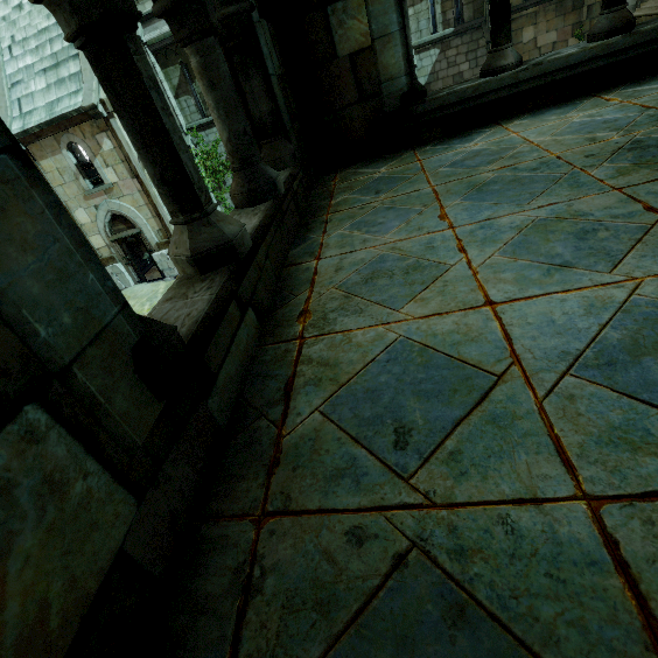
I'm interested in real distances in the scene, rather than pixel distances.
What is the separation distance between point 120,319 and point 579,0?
71.1 feet

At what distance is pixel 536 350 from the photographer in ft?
4.46

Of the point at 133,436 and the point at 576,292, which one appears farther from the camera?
the point at 576,292

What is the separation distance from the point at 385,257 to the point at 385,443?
1.33 m

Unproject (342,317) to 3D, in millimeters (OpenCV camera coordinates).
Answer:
(63, -54, 1869)

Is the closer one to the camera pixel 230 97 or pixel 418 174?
pixel 230 97

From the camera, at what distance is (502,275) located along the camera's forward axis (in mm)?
1779

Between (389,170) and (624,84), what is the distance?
2429 mm

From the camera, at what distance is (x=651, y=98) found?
10.5 feet

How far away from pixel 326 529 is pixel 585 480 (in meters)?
0.68

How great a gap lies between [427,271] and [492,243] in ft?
1.29

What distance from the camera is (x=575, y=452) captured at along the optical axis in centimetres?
104

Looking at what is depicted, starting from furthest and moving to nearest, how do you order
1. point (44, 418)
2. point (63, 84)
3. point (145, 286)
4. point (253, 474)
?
point (145, 286), point (63, 84), point (253, 474), point (44, 418)

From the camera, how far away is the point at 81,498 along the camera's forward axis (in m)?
0.83

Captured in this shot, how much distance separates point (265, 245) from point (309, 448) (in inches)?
55.4

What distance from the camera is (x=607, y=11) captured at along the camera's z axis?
358 cm

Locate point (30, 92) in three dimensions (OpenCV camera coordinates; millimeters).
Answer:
(-12037, -9517, 14563)

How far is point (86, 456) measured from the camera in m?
0.86

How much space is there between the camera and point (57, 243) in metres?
0.88

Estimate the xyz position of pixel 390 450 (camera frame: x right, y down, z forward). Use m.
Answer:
(0.19, 0.39, 1.19)

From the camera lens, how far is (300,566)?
982mm

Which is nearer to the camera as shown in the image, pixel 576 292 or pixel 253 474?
pixel 253 474

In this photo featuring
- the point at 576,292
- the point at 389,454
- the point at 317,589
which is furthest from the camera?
the point at 576,292
